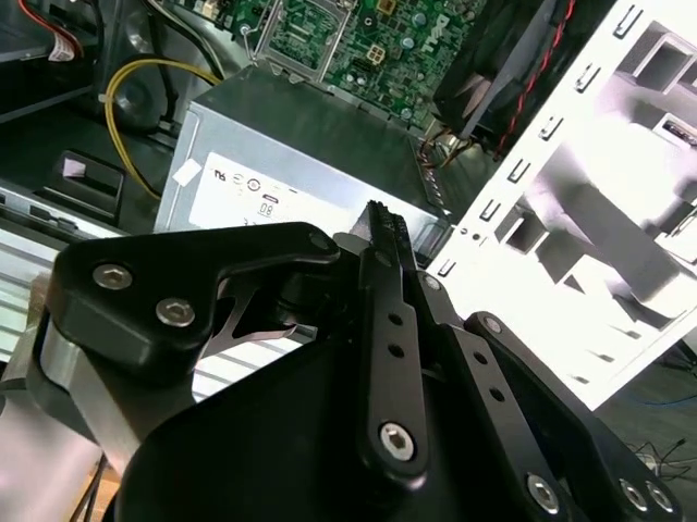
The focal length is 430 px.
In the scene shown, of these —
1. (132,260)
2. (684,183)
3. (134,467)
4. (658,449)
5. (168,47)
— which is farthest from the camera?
(658,449)

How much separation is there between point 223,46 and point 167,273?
11.59 inches

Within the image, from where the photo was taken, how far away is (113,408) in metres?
0.07

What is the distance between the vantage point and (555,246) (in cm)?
39.5

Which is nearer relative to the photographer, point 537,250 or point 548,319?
point 537,250

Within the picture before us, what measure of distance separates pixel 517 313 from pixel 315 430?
42.7cm

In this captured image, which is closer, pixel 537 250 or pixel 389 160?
pixel 389 160

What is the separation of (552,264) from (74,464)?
49.6cm

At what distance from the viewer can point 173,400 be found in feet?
0.24

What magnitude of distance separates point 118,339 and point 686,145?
0.40m

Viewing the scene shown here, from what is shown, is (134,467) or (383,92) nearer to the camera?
(134,467)

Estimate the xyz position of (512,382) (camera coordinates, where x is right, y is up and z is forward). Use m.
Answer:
(0.040, -0.030, 0.104)

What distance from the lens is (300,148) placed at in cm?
21.1

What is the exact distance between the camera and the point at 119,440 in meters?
0.07

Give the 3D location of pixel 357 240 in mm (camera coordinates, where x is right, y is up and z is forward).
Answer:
(3, 6, 137)

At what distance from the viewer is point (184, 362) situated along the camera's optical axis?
0.238ft

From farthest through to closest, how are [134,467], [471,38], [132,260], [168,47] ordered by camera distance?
[168,47], [471,38], [132,260], [134,467]

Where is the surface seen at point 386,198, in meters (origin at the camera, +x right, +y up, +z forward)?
(0.019, 0.030, 0.218)

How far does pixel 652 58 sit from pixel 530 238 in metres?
0.15

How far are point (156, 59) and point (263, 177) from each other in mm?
138

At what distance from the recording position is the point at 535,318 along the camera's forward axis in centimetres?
45.5

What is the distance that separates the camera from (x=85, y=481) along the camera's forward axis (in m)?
0.44

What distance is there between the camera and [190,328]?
72 mm
